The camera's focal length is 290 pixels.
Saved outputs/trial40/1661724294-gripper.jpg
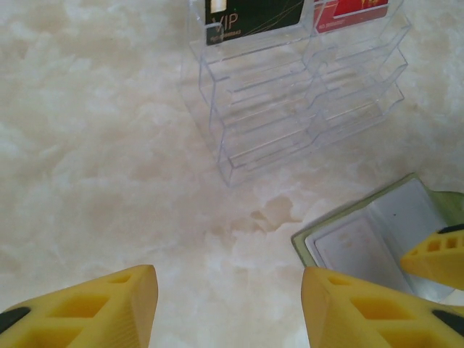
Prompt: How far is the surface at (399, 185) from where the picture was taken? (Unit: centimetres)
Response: 28.2

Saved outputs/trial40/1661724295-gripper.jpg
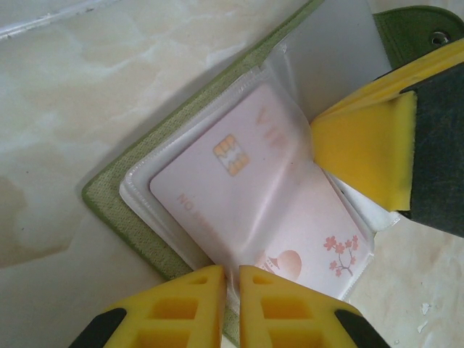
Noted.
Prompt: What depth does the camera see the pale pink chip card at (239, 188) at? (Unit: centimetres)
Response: 10.4

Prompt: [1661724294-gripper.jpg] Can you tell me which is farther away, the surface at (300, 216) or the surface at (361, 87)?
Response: surface at (361, 87)

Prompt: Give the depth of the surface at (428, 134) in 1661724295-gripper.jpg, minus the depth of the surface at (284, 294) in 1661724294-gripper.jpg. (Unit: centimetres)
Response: -15.4

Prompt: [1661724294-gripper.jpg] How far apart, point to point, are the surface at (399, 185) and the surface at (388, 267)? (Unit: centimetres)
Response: 8.6

